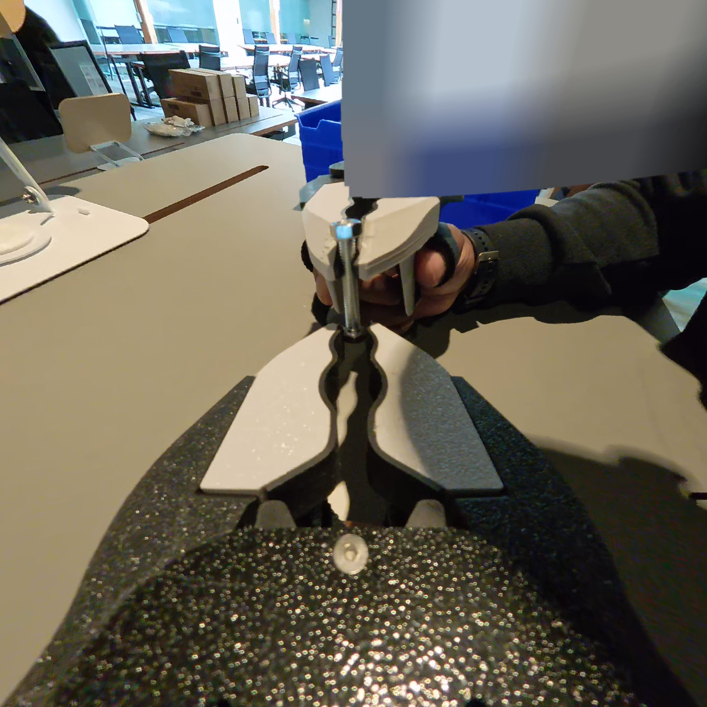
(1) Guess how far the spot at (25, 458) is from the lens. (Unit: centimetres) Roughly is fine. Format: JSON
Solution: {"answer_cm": 17}
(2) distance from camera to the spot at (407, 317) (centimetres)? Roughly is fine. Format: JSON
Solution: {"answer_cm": 22}
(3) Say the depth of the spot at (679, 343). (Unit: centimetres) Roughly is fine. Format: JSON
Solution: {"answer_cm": 28}
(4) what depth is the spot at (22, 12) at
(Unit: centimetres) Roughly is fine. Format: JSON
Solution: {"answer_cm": 28}
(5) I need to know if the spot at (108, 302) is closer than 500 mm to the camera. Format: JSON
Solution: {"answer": true}
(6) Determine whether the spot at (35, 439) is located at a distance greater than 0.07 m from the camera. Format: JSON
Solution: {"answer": true}
